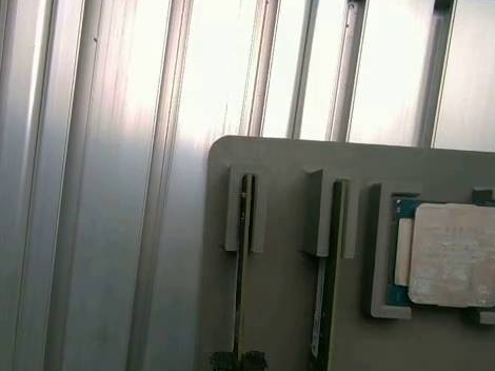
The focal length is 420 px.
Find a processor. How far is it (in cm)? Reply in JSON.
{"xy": [455, 254], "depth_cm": 17.3}
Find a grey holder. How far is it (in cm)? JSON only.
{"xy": [280, 290], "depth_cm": 18.8}
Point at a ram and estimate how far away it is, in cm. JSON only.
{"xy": [241, 268], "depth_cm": 16.7}
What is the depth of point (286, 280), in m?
0.187
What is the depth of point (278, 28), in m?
0.190
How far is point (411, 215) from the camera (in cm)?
17.4
